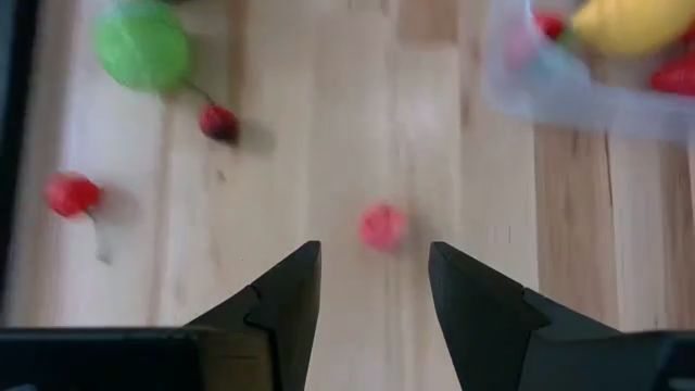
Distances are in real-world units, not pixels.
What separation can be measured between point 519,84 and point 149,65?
0.210 meters

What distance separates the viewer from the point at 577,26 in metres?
0.193

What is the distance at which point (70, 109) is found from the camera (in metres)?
0.218

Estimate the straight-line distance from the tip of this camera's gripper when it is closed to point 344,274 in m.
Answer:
0.094

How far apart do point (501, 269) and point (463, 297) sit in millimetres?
129

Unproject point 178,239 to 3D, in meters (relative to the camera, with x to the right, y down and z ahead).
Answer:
(-0.101, 0.024, 0.206)

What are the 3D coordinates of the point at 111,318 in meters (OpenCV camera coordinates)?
(-0.140, 0.070, 0.203)

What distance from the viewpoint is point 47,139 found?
0.218m

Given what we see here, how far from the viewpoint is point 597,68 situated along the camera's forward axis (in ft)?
0.671

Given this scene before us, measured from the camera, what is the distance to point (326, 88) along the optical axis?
0.691 ft

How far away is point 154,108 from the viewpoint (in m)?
0.214

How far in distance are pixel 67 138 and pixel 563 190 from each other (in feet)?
0.981

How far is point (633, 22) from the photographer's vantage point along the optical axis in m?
0.177

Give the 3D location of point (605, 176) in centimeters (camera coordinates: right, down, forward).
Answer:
(14.5, -1.3, 19.9)

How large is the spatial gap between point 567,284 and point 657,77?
13.0 cm

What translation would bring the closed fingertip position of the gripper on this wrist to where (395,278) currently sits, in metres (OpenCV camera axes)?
(0.015, 0.026, 0.089)

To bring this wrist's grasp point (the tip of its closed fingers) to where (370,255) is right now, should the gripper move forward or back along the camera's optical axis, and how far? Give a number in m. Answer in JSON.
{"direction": "forward", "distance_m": 0.090}

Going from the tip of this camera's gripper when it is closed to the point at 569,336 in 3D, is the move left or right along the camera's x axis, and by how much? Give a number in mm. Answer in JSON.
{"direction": "right", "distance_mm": 25}

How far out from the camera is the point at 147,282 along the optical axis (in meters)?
0.204

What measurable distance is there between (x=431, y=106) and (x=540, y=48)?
0.244 ft

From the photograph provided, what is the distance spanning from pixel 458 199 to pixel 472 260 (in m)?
0.114

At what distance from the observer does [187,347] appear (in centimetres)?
3.4
